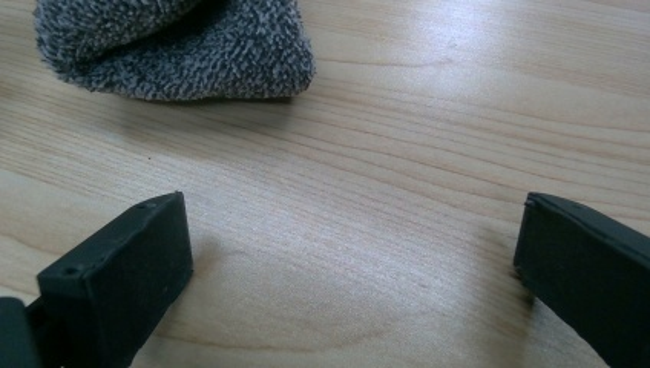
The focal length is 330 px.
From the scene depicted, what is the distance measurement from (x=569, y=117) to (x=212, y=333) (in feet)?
0.454

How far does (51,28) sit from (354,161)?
0.096m

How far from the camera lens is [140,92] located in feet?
0.350

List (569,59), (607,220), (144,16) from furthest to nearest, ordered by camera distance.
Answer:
1. (569,59)
2. (144,16)
3. (607,220)

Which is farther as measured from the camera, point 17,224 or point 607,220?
point 17,224

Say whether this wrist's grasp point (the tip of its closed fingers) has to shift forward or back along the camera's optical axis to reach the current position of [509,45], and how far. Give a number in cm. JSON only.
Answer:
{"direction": "forward", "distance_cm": 2.4}

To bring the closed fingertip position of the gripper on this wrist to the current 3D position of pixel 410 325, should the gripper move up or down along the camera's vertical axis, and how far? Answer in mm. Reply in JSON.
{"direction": "down", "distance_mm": 32}

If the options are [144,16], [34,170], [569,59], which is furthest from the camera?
[569,59]

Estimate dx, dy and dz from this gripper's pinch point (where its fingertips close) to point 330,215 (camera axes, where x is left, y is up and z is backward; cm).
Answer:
(0.7, -0.3, 0.9)

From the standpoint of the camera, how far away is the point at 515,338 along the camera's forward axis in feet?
0.288

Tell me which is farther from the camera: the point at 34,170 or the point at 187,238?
the point at 34,170

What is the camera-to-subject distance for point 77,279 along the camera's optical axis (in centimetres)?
5.1

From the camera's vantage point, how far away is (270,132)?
0.118 meters

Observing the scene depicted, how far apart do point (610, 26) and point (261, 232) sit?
16.6 cm

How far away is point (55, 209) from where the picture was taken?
0.104 meters

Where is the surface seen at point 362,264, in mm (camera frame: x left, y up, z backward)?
(-11, -24, -97)

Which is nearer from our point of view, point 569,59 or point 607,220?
point 607,220

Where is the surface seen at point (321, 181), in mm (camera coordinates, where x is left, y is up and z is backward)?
(1, 1, -109)

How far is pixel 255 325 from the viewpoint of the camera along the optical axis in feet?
0.294

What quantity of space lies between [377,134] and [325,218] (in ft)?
0.119

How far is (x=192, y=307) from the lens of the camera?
0.092 metres

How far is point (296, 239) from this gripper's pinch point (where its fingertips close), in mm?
23

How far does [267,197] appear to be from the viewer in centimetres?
10.6

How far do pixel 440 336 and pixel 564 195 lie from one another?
0.203 ft

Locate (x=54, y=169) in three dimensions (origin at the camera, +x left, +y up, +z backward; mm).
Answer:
(90, 5, -111)

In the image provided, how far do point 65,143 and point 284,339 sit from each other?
101 millimetres

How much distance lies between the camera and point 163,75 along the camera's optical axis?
0.338 ft
